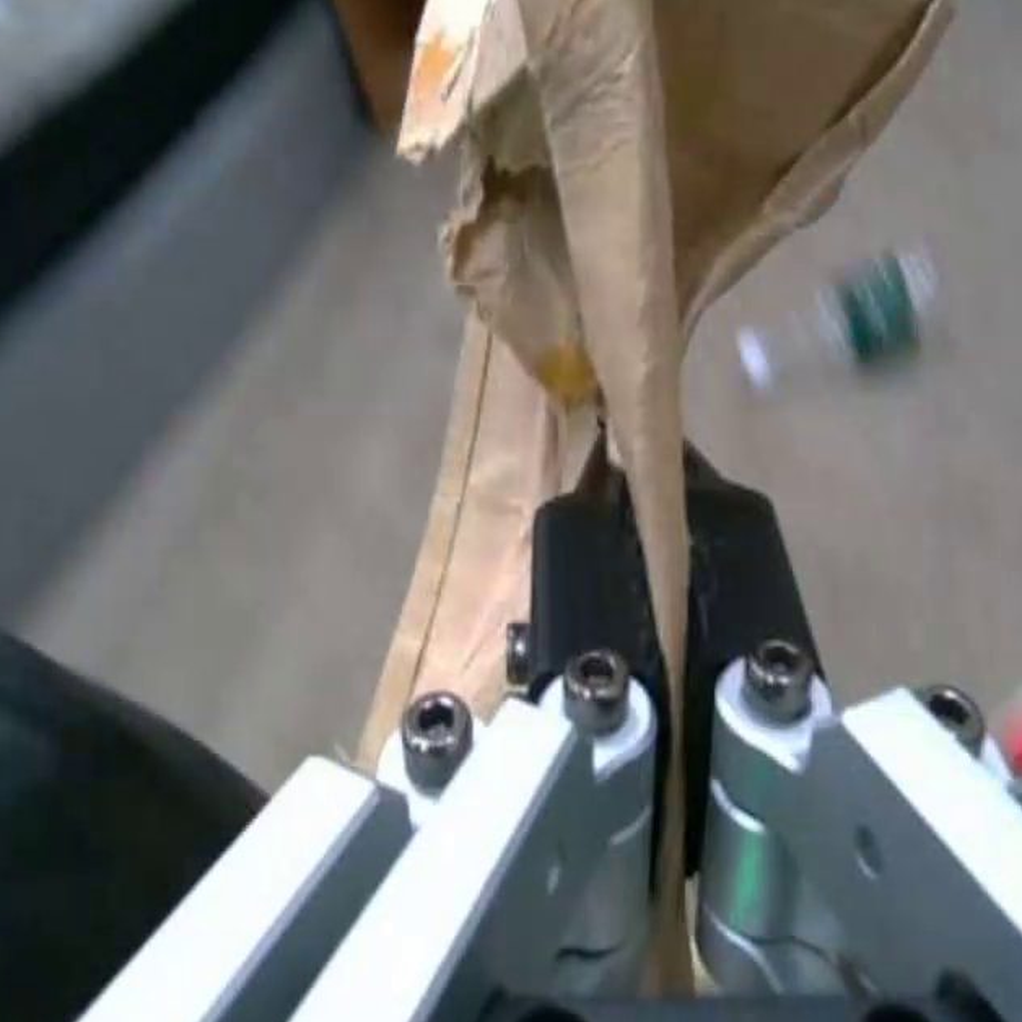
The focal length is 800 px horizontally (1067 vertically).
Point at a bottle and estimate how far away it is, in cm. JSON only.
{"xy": [860, 319], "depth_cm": 68.9}
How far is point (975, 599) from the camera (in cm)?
55.3
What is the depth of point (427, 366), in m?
0.925
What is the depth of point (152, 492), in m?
0.937
